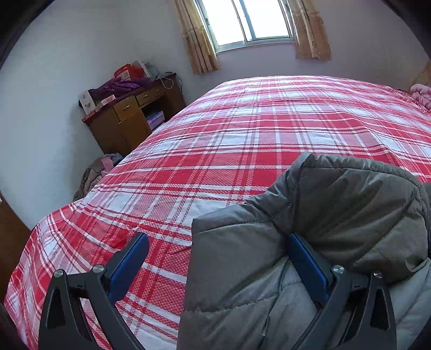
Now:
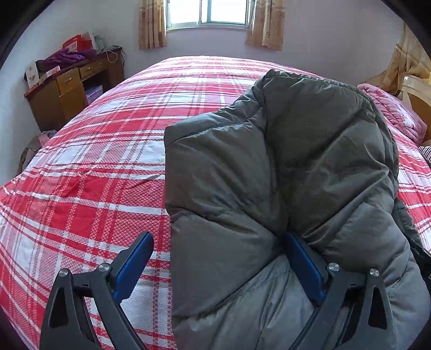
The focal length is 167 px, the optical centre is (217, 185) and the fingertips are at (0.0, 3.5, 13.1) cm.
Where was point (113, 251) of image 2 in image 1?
[150, 309]
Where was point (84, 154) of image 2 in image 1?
[133, 204]
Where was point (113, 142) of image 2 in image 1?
[161, 195]
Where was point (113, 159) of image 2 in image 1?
[159, 217]
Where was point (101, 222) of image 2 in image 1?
[143, 282]
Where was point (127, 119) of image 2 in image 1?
[177, 167]
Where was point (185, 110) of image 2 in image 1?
[237, 156]
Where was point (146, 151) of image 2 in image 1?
[192, 212]
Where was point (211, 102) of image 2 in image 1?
[265, 144]
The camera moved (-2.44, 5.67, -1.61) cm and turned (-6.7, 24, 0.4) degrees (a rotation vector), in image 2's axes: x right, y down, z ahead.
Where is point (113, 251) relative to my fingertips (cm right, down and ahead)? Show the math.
Same point in image 1: (150, 309)
Lens distortion: too large to triangulate
Estimated depth ≈ 11.5 cm
Right of the camera ≈ -8.9 cm
Down from the camera ≈ 5.7 cm
Offset = (right, down, depth) − fingertips = (-8.9, 5.7, 11.5) − (0.0, 3.5, 13.1) = (-8.9, 2.2, -1.6) cm
If I closed now, would that point be between the fingertips? no
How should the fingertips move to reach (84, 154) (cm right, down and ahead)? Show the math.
Same point in image 1: (133, 204)
Lens distortion: too large to triangulate
Estimated depth ≈ 19.2 cm
Right of the camera ≈ -20.5 cm
Down from the camera ≈ -4.8 cm
Offset = (right, down, depth) − fingertips = (-20.5, -4.8, 19.2) − (0.0, 3.5, 13.1) = (-20.5, -8.3, 6.1) cm
If I closed now, would that point be between the fingertips? no
